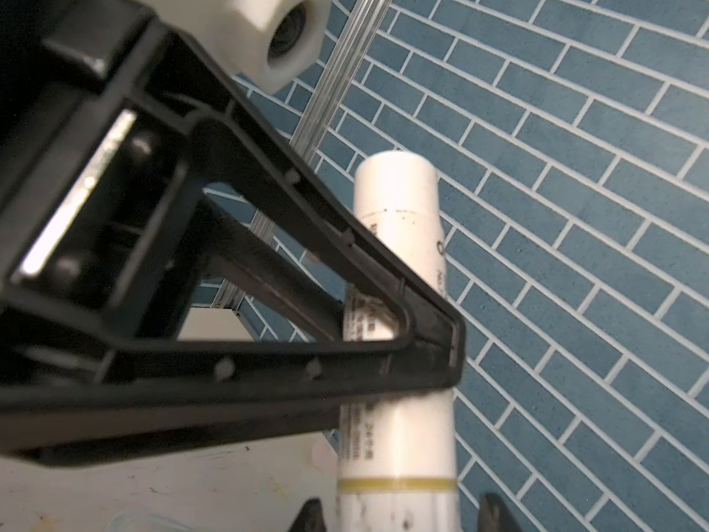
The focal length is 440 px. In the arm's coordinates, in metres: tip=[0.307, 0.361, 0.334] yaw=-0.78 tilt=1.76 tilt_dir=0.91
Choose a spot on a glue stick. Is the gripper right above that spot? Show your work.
Glue stick: at (398, 444)
Going straight down, the gripper lands at: (390, 518)
Offset right in the image ≈ -0.010 m
Offset up in the image ≈ -0.007 m, ignoring height (the point only appears above the landing spot because of the viewpoint)
Image right, in the arm's axes = (cos(yaw), sin(yaw)) = (cos(-0.78), sin(-0.78)) = (0.711, -0.703)
Image up, in the arm's axes = (-sin(yaw), cos(yaw)) = (0.703, 0.711)
Move = offset right * image right + offset up * image up = -0.010 * (0.711, -0.703) + (-0.007) * (0.703, 0.711) = (-0.012, 0.002) m
Goal = tip + move = (0.307, 0.361) + (-0.012, 0.002) = (0.295, 0.363) m
Length of the move = sqrt((-0.012)^2 + 0.002^2) = 0.012 m
Lined up (within 0.02 m)? 0.012 < 0.02, so yes
